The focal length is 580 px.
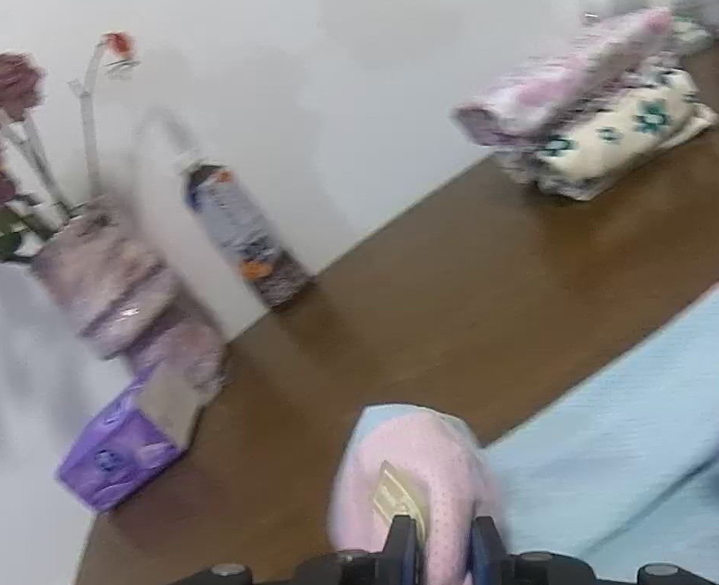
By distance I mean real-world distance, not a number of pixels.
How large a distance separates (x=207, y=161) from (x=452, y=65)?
31.0cm

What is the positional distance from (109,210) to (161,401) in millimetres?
227

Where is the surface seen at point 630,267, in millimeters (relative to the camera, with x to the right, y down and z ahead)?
(154, -18, 303)

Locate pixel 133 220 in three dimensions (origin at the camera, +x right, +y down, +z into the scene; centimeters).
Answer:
(-28.0, -9.7, 67.1)

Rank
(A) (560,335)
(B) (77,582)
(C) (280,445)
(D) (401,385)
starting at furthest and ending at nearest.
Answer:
(B) (77,582)
(C) (280,445)
(D) (401,385)
(A) (560,335)

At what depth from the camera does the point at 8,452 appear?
2.417 ft

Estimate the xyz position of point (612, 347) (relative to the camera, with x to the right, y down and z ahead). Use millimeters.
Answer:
(122, 24, 258)

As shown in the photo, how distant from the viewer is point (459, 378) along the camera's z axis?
1.052ft

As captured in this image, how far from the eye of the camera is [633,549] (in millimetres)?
155

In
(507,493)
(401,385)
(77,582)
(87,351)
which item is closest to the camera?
(507,493)

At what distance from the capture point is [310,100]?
2.144 feet

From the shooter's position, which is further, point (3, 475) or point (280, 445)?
point (3, 475)

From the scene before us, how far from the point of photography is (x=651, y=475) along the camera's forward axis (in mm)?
169

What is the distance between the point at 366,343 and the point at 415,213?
0.821 ft

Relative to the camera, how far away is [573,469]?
0.648ft

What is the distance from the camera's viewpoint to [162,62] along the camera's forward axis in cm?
62.1

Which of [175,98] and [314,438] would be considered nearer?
[314,438]

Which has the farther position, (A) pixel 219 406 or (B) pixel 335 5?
(B) pixel 335 5

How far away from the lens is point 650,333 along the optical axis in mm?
248

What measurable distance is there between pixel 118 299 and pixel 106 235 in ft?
0.23

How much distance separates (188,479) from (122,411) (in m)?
0.09

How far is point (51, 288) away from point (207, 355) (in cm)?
19.7

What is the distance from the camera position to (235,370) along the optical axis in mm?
587
